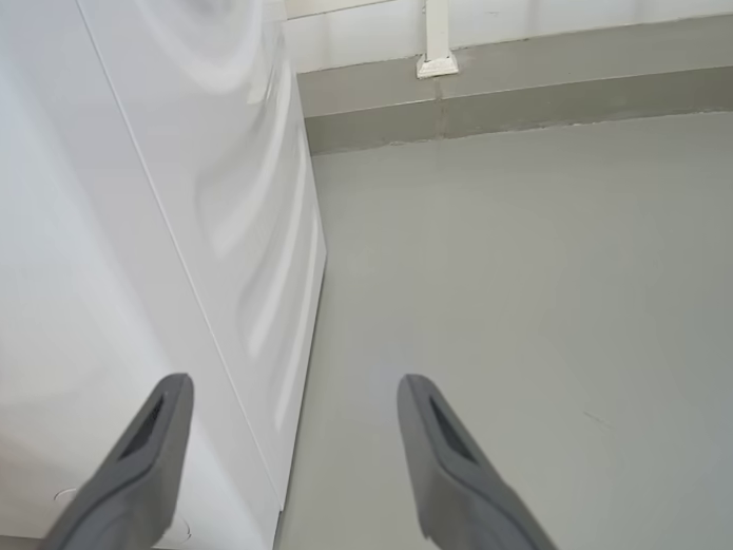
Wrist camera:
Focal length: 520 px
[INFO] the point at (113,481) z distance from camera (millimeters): 66
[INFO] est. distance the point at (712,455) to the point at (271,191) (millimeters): 424
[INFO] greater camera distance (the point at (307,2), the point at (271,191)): point at (307,2)
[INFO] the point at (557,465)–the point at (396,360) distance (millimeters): 182
